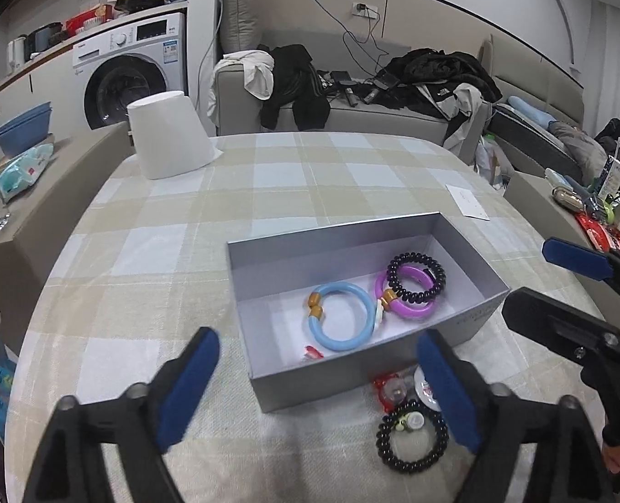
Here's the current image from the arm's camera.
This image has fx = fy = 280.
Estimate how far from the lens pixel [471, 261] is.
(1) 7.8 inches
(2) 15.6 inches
(1) 7.8 inches
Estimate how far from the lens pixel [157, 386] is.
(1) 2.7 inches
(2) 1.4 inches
(1) 2.7 inches
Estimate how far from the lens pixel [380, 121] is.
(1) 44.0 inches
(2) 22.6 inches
(1) 44.0 inches
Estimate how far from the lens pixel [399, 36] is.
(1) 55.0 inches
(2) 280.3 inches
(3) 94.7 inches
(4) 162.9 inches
(1) 55.0 inches
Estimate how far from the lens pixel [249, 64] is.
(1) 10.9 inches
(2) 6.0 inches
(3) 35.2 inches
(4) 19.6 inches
(3) 35.2 inches
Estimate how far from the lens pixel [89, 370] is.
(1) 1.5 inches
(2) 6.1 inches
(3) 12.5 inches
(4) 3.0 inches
(2) 6.1 inches
